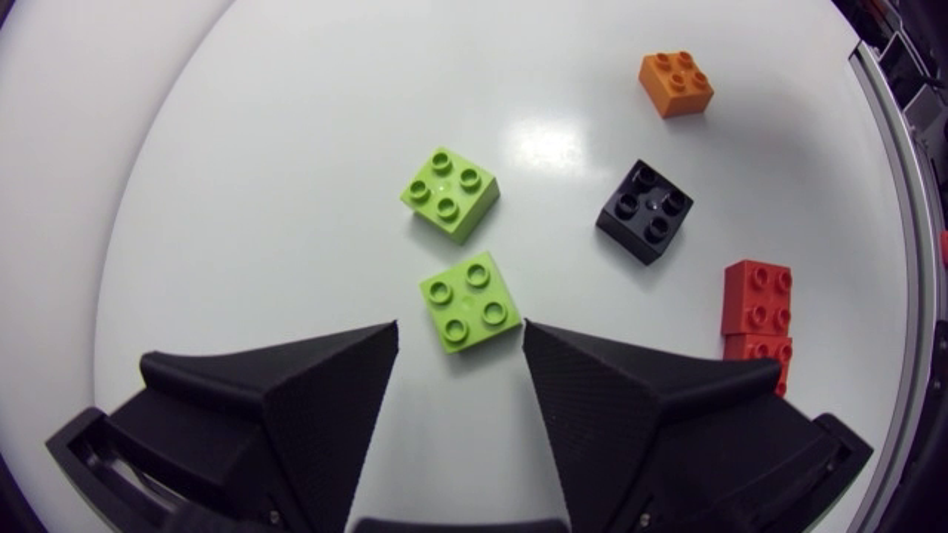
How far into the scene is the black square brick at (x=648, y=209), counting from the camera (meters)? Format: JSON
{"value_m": 0.123}
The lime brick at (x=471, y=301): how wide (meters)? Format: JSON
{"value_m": 0.031}
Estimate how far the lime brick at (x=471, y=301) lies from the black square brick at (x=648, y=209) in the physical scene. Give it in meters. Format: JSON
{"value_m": 0.082}
